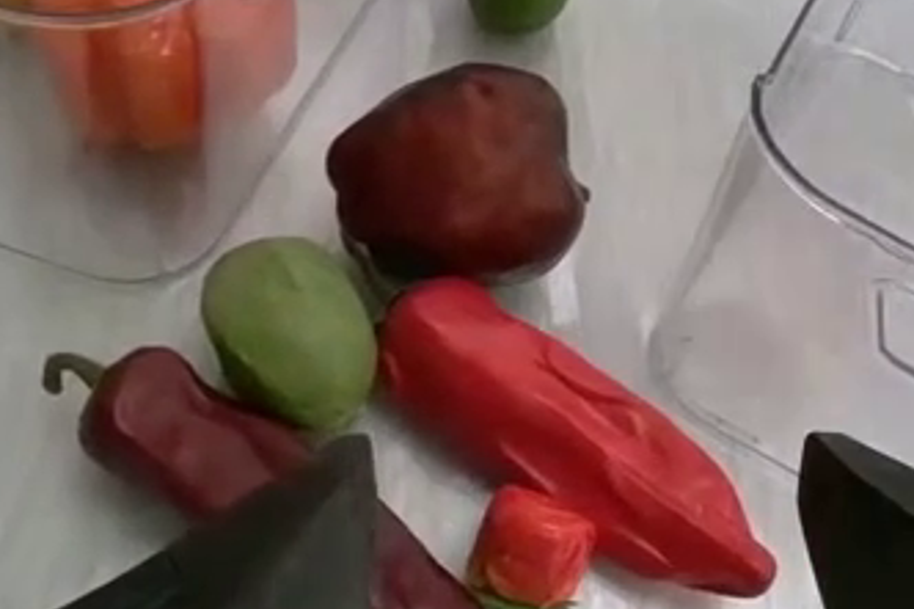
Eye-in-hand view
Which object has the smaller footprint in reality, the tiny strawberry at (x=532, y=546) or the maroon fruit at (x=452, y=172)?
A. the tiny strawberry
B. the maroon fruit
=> A
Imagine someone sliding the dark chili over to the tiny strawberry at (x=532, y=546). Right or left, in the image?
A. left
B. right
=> B
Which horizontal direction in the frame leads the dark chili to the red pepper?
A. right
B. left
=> A
